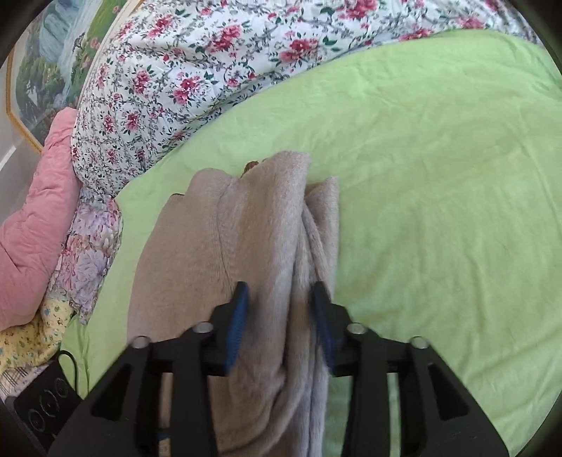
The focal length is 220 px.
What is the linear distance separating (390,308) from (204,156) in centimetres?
34.9

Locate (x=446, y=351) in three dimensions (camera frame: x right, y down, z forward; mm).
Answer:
(91, 65, 78)

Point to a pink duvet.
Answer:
[31, 210]

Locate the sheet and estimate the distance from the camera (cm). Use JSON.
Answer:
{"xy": [438, 210], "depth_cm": 12.0}

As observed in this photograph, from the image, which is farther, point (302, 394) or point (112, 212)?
point (112, 212)

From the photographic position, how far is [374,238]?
145 mm

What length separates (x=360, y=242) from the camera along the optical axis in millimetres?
151

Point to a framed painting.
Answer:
[46,70]

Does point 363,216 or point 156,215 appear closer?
point 363,216

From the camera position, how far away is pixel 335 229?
15.9 centimetres

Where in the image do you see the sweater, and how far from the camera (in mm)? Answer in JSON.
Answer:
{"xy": [253, 253], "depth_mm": 127}

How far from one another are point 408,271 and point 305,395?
95 millimetres

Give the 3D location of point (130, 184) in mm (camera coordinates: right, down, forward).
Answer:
(-420, -135, 502)

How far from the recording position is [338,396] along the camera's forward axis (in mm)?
102

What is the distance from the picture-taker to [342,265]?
15.2 cm

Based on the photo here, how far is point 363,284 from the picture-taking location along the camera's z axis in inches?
5.27

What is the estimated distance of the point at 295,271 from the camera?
11.7cm

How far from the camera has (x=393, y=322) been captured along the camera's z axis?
0.11 m

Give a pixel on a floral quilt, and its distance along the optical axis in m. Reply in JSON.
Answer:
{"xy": [210, 70], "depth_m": 0.245}

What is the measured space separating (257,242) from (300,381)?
0.267 feet

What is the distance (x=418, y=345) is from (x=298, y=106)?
0.28 m

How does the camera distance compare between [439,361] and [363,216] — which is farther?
[363,216]
